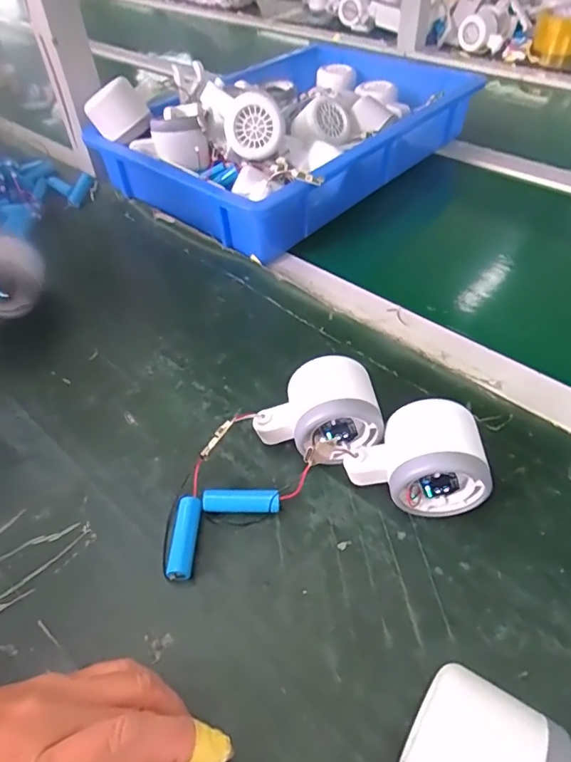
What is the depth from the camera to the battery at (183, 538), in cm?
31.2
